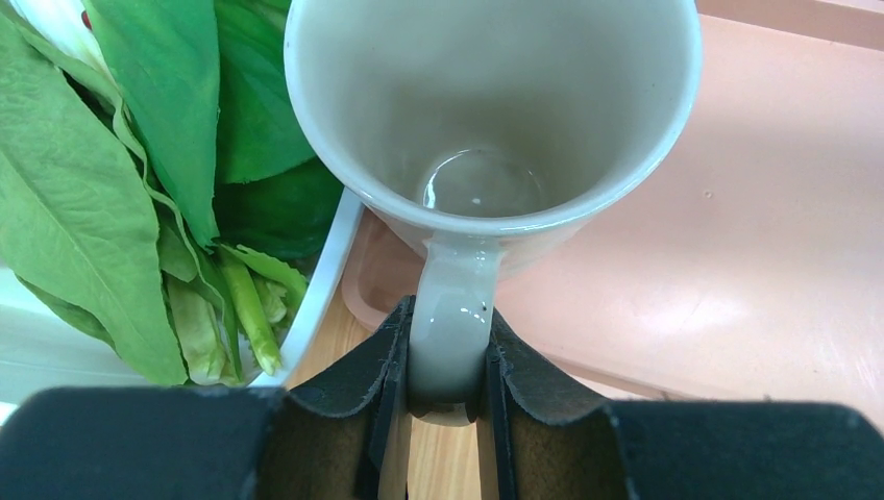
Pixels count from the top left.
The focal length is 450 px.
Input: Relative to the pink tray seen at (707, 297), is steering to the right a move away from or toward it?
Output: Toward
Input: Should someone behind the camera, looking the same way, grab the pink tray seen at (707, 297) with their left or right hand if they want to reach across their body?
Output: Left
